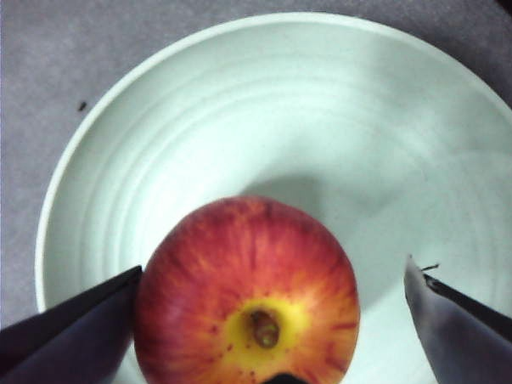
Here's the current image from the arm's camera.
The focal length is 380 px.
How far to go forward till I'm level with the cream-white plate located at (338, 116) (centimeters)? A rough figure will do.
5 cm.

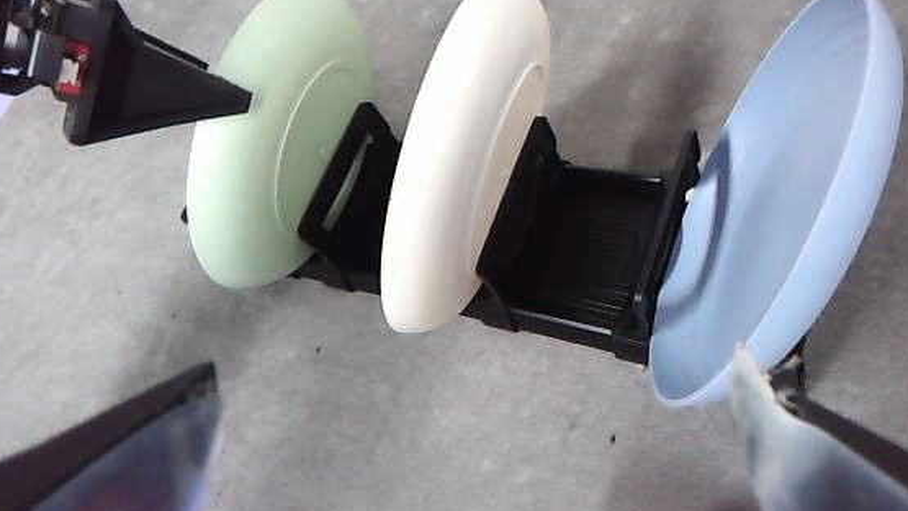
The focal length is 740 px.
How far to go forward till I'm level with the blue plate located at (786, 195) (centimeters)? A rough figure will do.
22 cm.

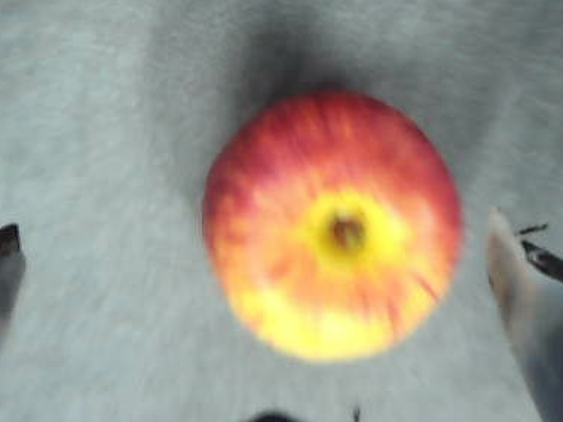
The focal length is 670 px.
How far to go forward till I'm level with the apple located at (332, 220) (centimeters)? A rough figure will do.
3 cm.

